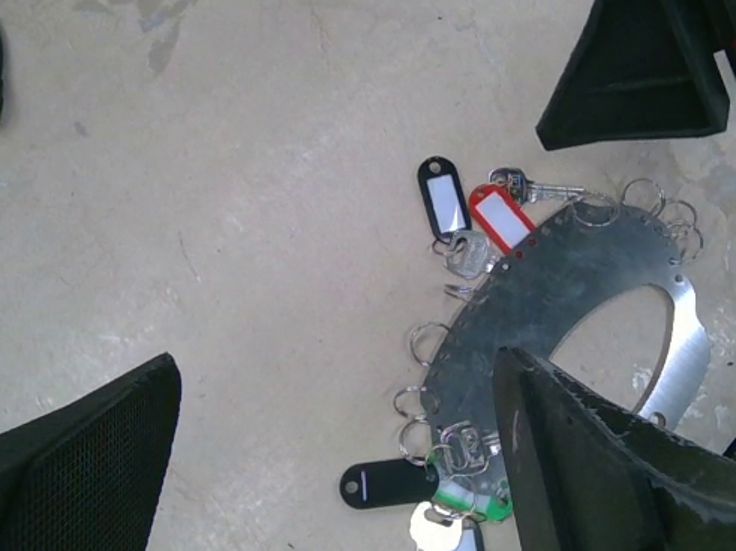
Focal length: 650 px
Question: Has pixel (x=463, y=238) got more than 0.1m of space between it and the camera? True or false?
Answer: true

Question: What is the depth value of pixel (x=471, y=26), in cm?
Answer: about 36.8cm

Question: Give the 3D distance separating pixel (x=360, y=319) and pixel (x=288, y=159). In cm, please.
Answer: about 9.8cm

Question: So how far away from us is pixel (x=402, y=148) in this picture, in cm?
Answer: about 35.6cm

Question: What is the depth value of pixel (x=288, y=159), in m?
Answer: about 0.357m

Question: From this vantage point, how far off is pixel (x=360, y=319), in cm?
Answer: about 33.9cm

